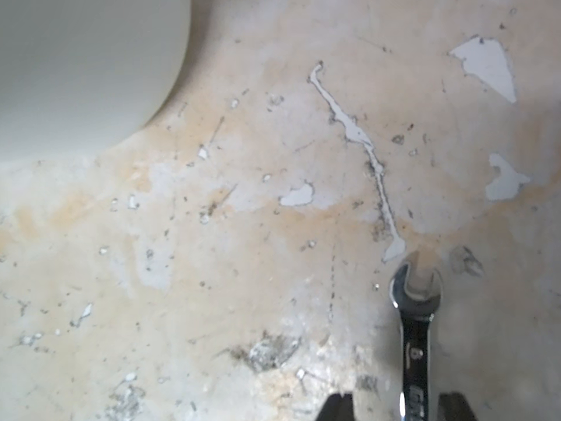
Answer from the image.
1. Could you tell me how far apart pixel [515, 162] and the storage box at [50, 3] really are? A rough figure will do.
Around 0.10 m.
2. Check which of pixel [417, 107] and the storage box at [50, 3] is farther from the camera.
Pixel [417, 107].
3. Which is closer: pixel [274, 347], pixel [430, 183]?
Pixel [430, 183].
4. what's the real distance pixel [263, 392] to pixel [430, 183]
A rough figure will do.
Around 0.08 m.
